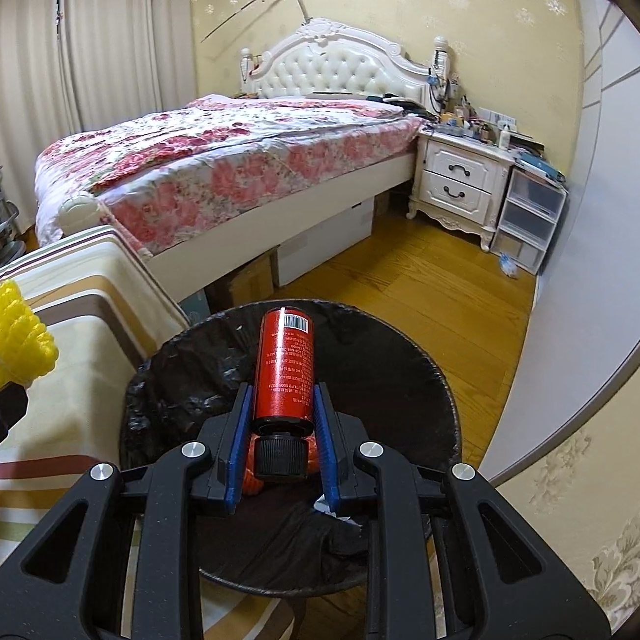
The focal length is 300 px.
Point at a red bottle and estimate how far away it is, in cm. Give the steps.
Pixel: (284, 363)
Opposite edges: (255, 394), (312, 394)
Apparent size = 312 − 255 = 57 px
Physical size ≈ 2.1 cm
Distance from the camera = focal length × physical size ÷ apparent size = 300 × 2.1 ÷ 57 = 11.1 cm
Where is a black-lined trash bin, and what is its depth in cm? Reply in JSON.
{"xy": [278, 547], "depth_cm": 20.2}
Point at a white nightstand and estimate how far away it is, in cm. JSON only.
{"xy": [462, 176], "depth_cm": 125.8}
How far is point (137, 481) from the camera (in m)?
0.067
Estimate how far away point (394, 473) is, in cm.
6.7
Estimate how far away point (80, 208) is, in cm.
45.4
